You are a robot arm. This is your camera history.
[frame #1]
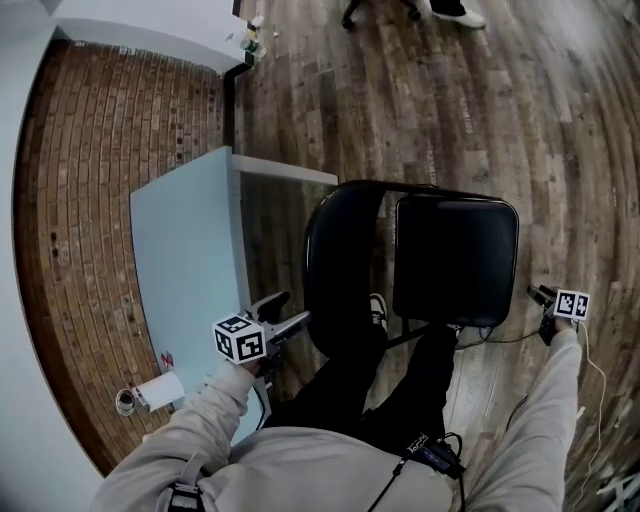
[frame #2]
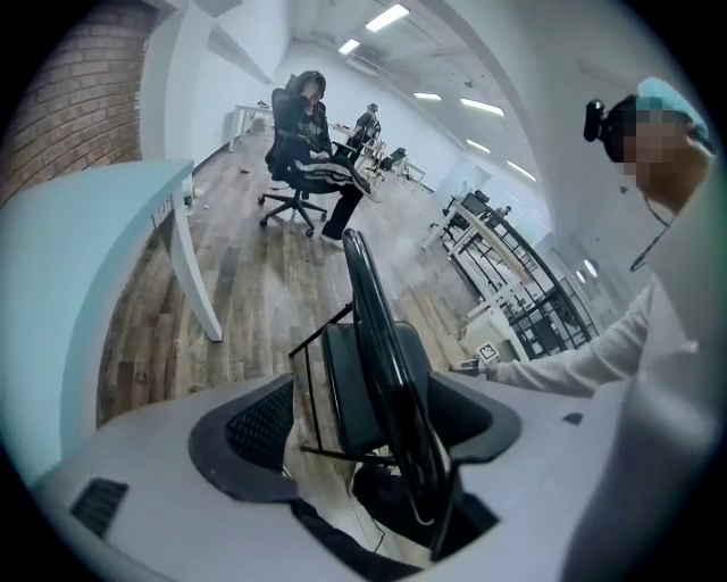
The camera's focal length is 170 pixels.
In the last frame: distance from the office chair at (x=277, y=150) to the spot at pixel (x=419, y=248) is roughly 2.07 m
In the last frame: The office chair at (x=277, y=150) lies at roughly 0.97 m from the camera.
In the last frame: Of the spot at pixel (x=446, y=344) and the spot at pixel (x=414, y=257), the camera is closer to the spot at pixel (x=446, y=344).
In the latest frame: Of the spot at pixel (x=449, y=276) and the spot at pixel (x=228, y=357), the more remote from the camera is the spot at pixel (x=449, y=276).
